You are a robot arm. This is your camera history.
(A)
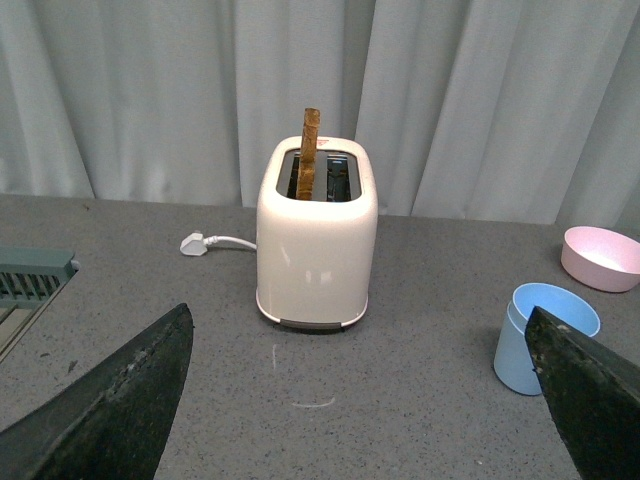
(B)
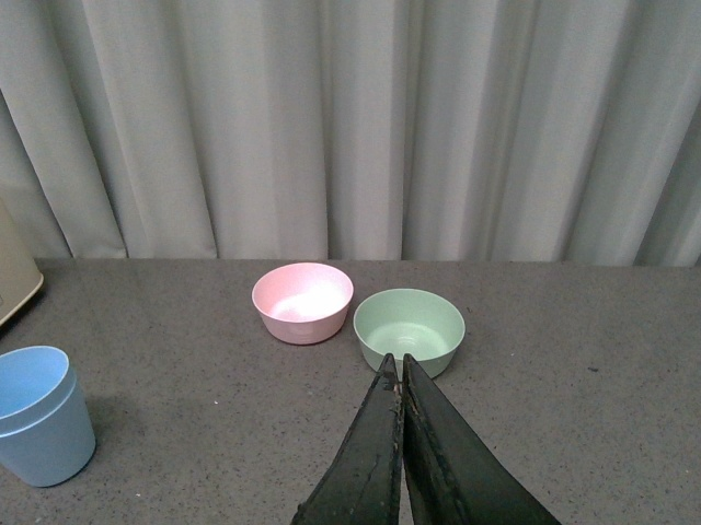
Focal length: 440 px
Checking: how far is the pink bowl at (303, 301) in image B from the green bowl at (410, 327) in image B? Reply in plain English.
That's roughly 14.2 cm.

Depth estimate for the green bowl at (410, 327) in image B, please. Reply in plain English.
Somewhere near 51.8 cm.

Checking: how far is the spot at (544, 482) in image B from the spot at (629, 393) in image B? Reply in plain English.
15.7 cm or so.

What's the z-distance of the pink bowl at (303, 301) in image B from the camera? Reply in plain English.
Roughly 56.6 cm from the viewpoint.

